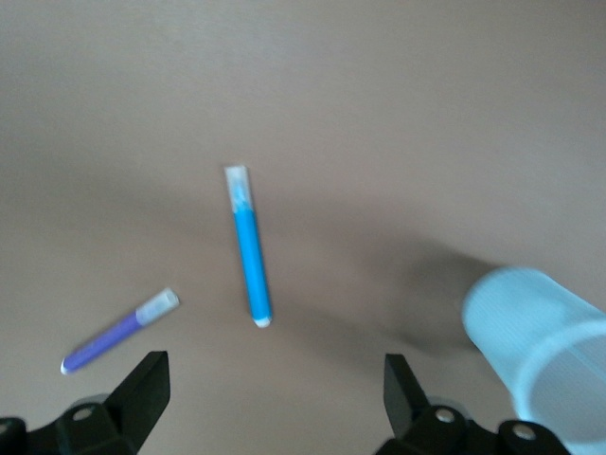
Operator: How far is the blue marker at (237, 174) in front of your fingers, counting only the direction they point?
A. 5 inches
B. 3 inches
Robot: A
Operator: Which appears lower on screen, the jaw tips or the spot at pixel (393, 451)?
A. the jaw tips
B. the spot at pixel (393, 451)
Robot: B
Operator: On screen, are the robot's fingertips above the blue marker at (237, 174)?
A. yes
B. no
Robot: B
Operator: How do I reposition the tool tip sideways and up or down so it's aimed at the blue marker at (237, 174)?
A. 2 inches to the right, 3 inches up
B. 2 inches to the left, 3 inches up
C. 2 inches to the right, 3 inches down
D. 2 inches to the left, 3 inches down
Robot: B
